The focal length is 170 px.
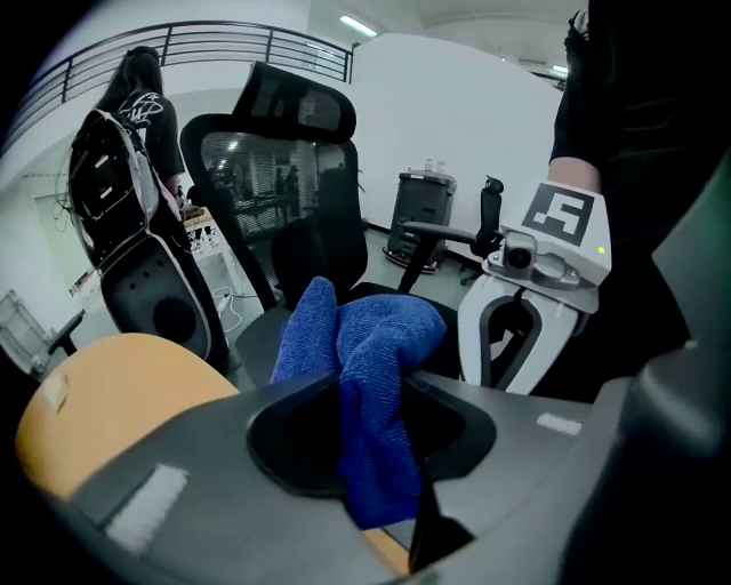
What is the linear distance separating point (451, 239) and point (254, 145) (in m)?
0.575

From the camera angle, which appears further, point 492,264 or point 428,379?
point 492,264

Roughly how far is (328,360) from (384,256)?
2.211 meters

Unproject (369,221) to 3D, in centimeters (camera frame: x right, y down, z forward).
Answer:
(-1.6, -123.9, 305.7)

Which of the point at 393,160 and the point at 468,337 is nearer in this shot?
the point at 468,337

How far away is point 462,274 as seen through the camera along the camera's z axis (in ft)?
6.502

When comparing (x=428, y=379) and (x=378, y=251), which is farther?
(x=378, y=251)

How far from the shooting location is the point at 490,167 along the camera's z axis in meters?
1.565

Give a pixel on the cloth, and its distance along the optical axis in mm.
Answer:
(368, 366), 76 mm

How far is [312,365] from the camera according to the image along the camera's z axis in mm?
95

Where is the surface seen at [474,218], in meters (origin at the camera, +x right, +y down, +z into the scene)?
(1.342, -0.896, 1.943)

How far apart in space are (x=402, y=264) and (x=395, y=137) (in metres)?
1.994

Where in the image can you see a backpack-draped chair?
[120,194]

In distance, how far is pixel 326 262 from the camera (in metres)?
0.489

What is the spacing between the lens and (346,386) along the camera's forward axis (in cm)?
7.5

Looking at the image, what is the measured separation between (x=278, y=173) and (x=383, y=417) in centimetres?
44.9

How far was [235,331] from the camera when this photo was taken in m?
1.061

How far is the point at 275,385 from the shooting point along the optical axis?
0.065m

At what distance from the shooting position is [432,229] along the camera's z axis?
0.533 meters
